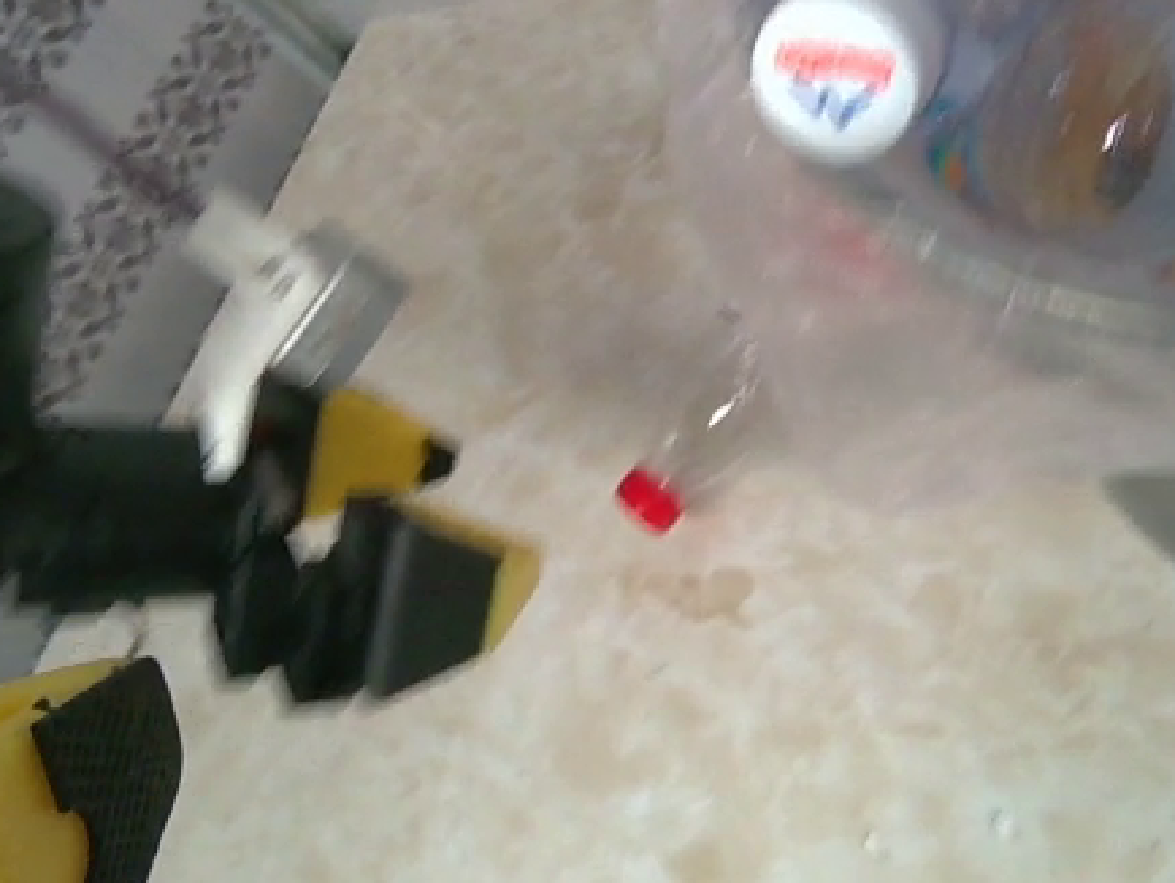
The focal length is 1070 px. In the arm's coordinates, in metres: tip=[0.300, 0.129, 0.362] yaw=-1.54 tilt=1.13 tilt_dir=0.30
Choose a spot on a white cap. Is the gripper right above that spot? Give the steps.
White cap: pixel (848, 55)
Where the gripper would land: below the image
Offset right in the image ≈ 0.009 m
Offset up in the image ≈ 0.118 m
Image right, in the arm's axes = (cos(yaw), sin(yaw)) = (cos(-1.54), sin(-1.54)) = (0.031, -1.000)
Image up, in the arm's axes = (-sin(yaw), cos(yaw)) = (1.000, 0.031)
Move = offset right * image right + offset up * image up = 0.009 * (0.031, -1.000) + 0.118 * (1.000, 0.031) = (0.118, -0.005) m
Target = tip + move = (0.300, 0.129) + (0.118, -0.005) = (0.418, 0.124) m
Length of the move = sqrt(0.118^2 + (-0.005)^2) = 0.118 m
Lined up (within 0.02 m)? 0.118 >= 0.02, so no
